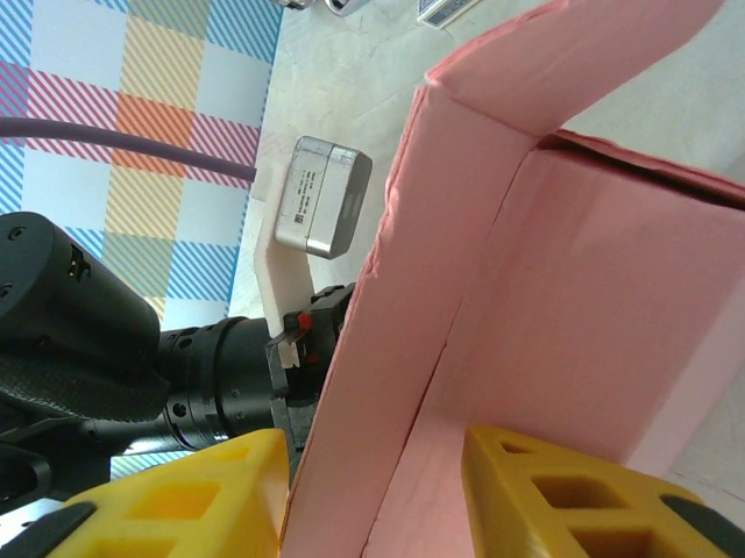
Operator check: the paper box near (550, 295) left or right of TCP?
right

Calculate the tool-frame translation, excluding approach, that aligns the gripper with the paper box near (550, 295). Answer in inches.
right by 1.2 inches, up by 1.3 inches

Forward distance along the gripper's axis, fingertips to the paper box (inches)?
0.2 inches

